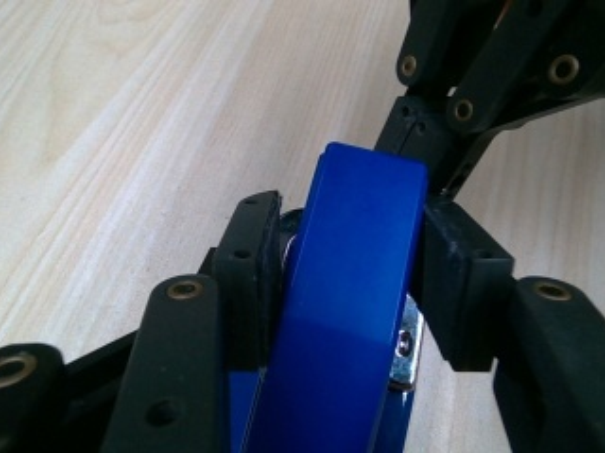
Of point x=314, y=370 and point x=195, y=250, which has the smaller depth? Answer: Point x=314, y=370.
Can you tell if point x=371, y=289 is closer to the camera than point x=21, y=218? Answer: Yes.
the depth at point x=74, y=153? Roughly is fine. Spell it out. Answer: Sixteen centimetres.
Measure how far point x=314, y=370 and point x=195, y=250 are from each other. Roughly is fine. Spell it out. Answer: Nine centimetres.
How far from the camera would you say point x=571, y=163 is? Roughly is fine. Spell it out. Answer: Sixteen centimetres.
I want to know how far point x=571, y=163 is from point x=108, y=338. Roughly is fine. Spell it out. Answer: Eighteen centimetres.
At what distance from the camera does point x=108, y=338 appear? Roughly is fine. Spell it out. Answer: Thirteen centimetres.
